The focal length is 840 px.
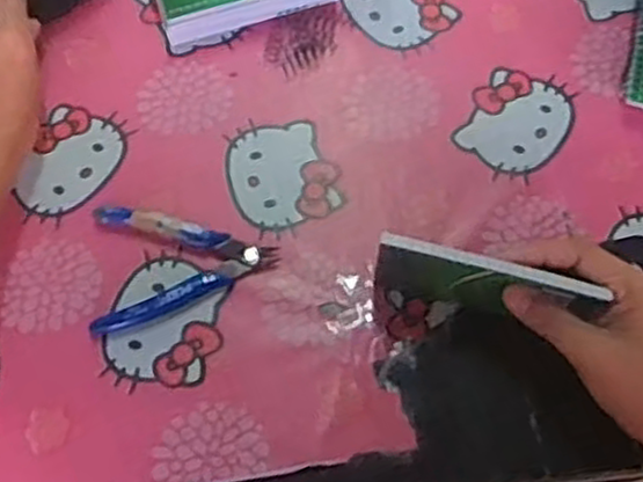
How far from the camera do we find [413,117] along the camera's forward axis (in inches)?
23.64

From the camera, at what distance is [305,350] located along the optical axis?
543mm

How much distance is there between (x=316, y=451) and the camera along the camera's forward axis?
1.703 feet

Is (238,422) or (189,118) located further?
(189,118)

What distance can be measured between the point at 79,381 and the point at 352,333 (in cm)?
17.3

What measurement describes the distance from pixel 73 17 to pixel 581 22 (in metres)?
0.390

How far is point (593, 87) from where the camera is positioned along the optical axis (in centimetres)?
61.4

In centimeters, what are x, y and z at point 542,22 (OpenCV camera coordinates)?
(17.1, -16.9, 63.6)

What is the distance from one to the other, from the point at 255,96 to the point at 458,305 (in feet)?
0.684

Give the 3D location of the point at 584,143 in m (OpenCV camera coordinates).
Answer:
(0.188, -0.071, 0.598)

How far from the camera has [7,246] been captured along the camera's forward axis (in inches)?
22.25

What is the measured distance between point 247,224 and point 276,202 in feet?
0.082

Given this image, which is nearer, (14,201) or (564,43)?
(14,201)

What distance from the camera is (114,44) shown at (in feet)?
2.050

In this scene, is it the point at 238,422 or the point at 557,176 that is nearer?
the point at 238,422

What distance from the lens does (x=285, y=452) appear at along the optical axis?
1.703 feet

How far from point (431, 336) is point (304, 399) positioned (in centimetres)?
9.0

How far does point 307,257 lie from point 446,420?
13.5cm

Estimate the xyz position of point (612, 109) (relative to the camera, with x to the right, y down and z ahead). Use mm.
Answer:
(213, -97, 609)

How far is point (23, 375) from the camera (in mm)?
534

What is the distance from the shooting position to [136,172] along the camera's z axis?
585 millimetres
